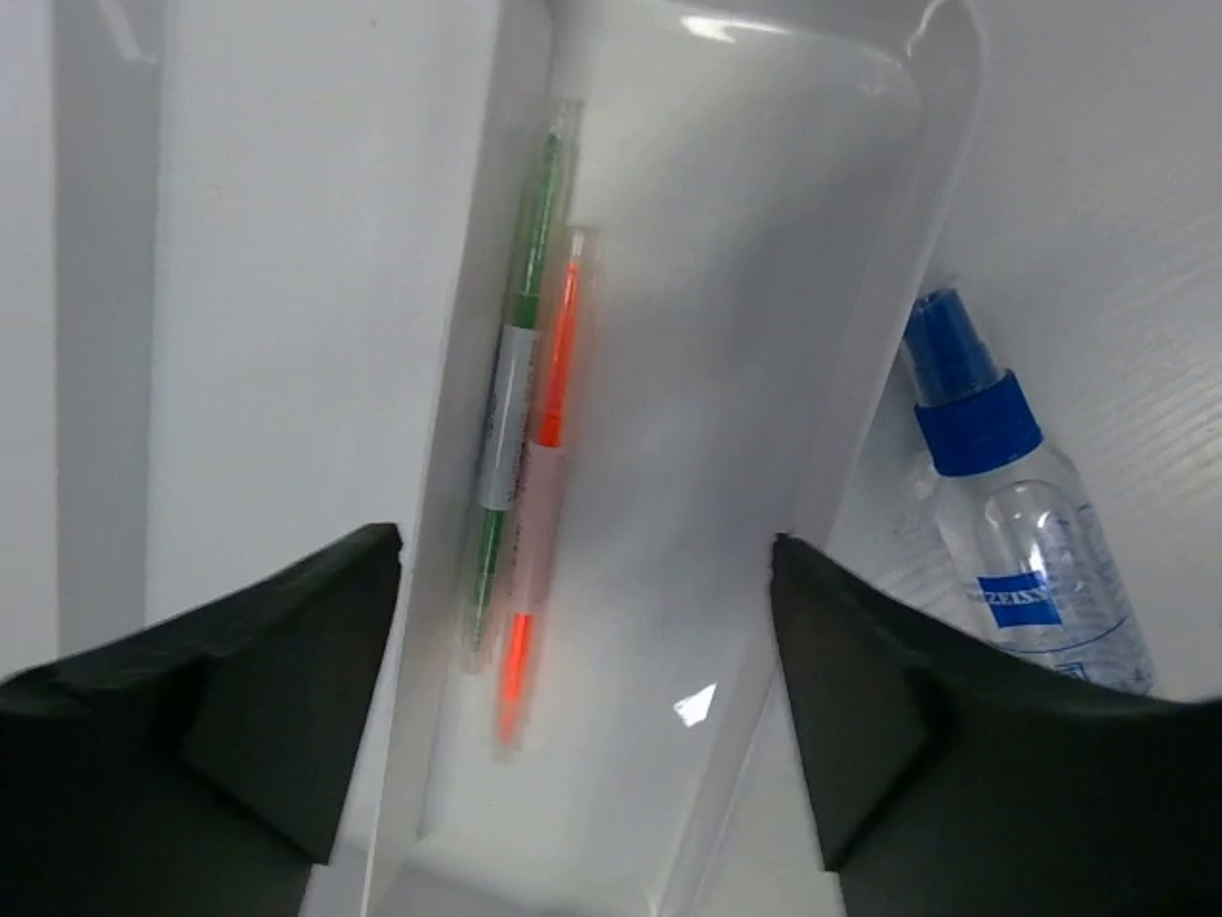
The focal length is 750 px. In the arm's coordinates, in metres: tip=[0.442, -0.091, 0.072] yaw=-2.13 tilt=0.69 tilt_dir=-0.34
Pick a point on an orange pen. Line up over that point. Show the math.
Orange pen: at (541, 495)
Spot straight below the gripper: (623, 489)
Error right in the picture ~ -0.022 m
Error up in the picture ~ -0.002 m
Picture right, in the arm's axes = (cos(yaw), sin(yaw)) = (cos(-2.13), sin(-2.13)) = (-0.531, -0.848)
Picture up, in the arm's axes = (-sin(yaw), cos(yaw)) = (0.848, -0.531)
Move = error right * picture right + error up * picture up = -0.022 * (-0.531, -0.848) + (-0.002) * (0.848, -0.531) = (0.010, 0.020) m
Goal = tip + move = (0.442, -0.091) + (0.010, 0.020) = (0.452, -0.071) m
Distance to move = sqrt(0.010**2 + 0.020**2) = 0.022 m
Lined up before moving (within 0.02 m)? 0.022 >= 0.02, so no
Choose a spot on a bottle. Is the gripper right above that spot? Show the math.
Bottle: at (1016, 520)
Spot straight below the gripper: (623, 489)
Error right in the picture ~ 0.089 m
Error up in the picture ~ 0.004 m
Picture right, in the arm's axes = (cos(yaw), sin(yaw)) = (cos(-2.13), sin(-2.13)) = (-0.531, -0.848)
Picture up, in the arm's axes = (-sin(yaw), cos(yaw)) = (0.848, -0.531)
Move = error right * picture right + error up * picture up = 0.089 * (-0.531, -0.848) + 0.004 * (0.848, -0.531) = (-0.044, -0.078) m
Goal = tip + move = (0.442, -0.091) + (-0.044, -0.078) = (0.398, -0.169) m
Distance to move = sqrt((-0.044)**2 + (-0.078)**2) = 0.090 m
Lined up (within 0.02 m)? 0.090 >= 0.02, so no
